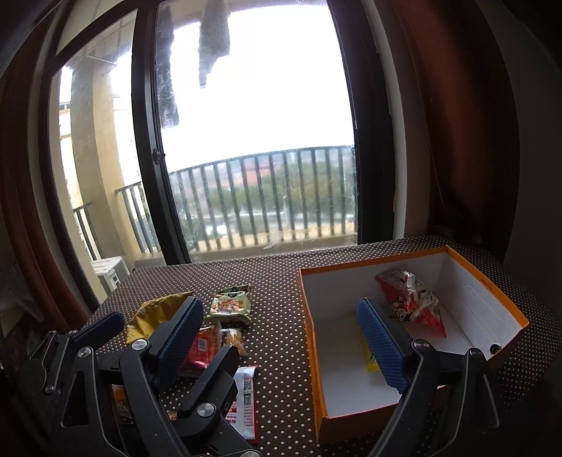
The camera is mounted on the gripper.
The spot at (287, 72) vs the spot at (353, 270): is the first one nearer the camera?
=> no
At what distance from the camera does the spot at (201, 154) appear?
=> 68.3 cm
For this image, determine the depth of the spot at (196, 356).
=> 29.1 cm
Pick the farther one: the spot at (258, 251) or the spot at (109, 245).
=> the spot at (109, 245)
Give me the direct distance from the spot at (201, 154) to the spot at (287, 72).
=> 41.7 cm
